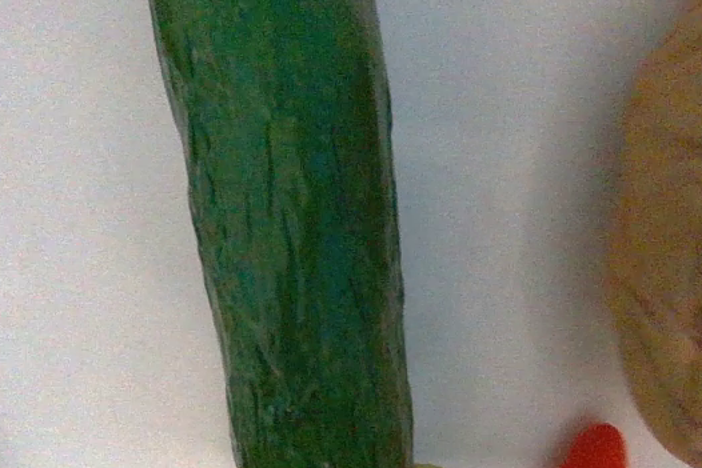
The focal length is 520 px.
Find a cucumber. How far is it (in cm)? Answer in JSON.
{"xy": [274, 68], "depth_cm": 5.2}
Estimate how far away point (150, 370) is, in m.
0.10
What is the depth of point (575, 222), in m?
0.10
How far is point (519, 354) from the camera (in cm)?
10.1
